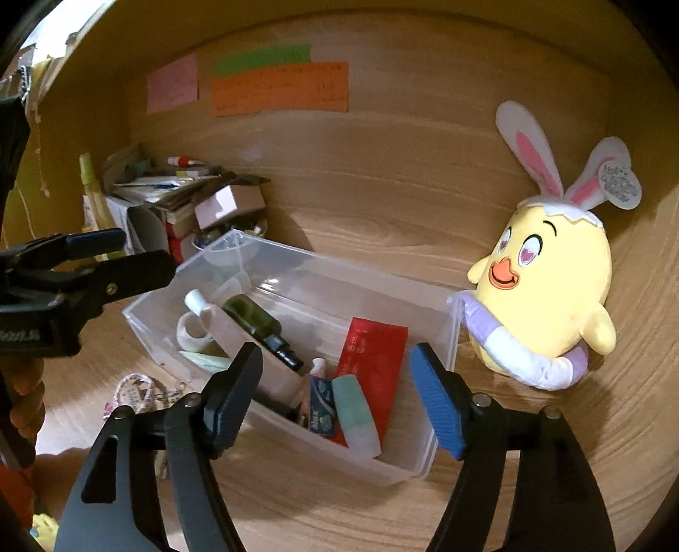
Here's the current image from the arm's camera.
Is the yellow bunny-eared plush at pixel (x=548, y=289) located more distant from the camera compared to the red packet at pixel (x=374, y=357)?

no

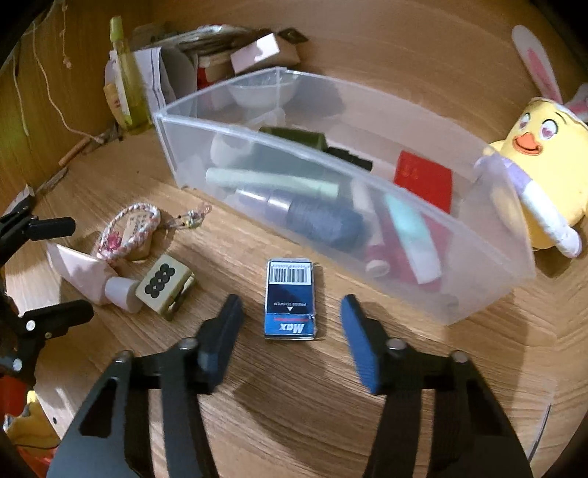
Is the mahjong tile at pixel (x=164, y=281) located more distant from the camera compared to pixel (x=201, y=376)?

yes

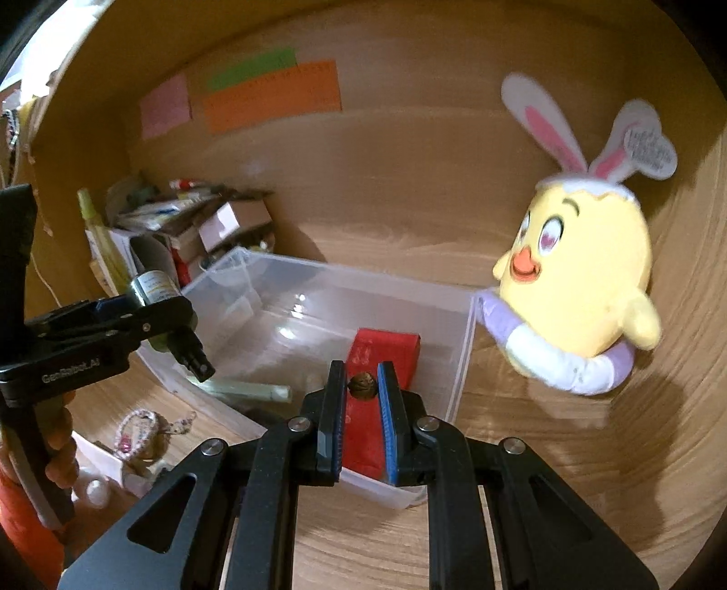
Is pixel (x=332, y=449) located more distant from the camera compared to the small round bronze-coloured bell at pixel (x=361, y=385)?

no

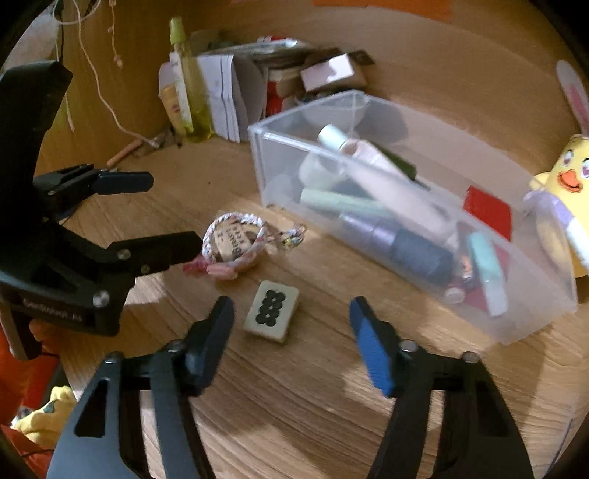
Is the white mahjong tile at pixel (x=271, y=312) located more distant from the camera compared to pixel (x=165, y=250)?

yes

